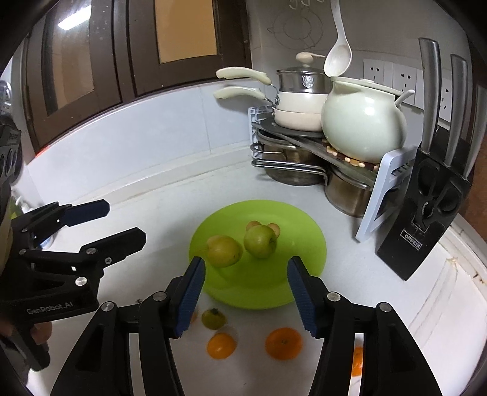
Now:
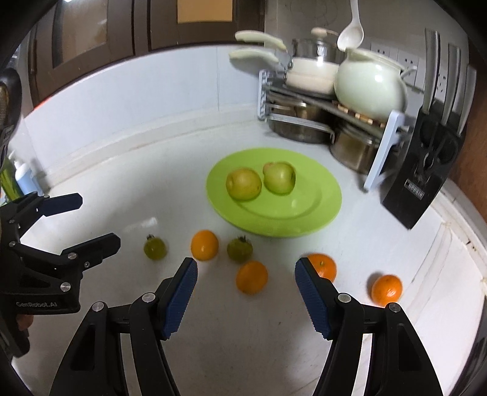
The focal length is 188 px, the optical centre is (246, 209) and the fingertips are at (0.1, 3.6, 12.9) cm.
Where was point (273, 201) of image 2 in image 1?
[254, 265]
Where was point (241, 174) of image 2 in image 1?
[217, 244]
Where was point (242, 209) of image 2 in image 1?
[221, 277]
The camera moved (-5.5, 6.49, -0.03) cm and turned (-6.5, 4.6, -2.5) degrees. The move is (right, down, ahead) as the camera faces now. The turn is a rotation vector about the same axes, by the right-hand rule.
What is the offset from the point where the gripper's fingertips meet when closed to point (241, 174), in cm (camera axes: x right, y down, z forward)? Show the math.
In image 1: (217, 244)
Lens distortion: small
Corrected for the turn = (217, 244) rotated by (6.5, -4.6, 2.5) degrees = (201, 221)
Disparity in y = 221 − 174 = 47 px
Pixels from centre = 221 − 209 = 12 px
Depth = (focal length × move down − pixels from centre × move ahead) / disparity = (188 × 6.49 − 12 × (-0.03)) / 47 = (1220.12 − (-0.36)) / 47 = 1220.48 / 47 = 26.0 cm
Right of the camera = (x − centre x) × depth / focal length = (241 − 246) × 26.0 / 188 = -0.7 cm
Down from the camera = (y − centre y) × depth / focal length = (174 − 209) × 26.0 / 188 = -4.8 cm
From the fingertips = (right, down, depth) − fingertips = (-0.7, -4.8, 26.0) − (0.1, 3.6, 12.9) = (-0.8, -8.4, 13.1) cm
Between the fingers? no
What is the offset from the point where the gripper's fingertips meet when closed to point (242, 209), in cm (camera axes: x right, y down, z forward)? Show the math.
In image 1: (221, 277)
Lens distortion: too large to triangulate
Depth by eye ≈ 25.9 cm
Right of the camera = (x − centre x) × depth / focal length = (242 − 246) × 25.9 / 188 = -0.6 cm
Down from the camera = (y − centre y) × depth / focal length = (209 − 209) × 25.9 / 188 = 0.0 cm
From the fingertips = (right, down, depth) − fingertips = (-0.6, 0.0, 25.9) − (0.1, 3.6, 12.9) = (-0.7, -3.6, 13.0) cm
Between the fingers? no
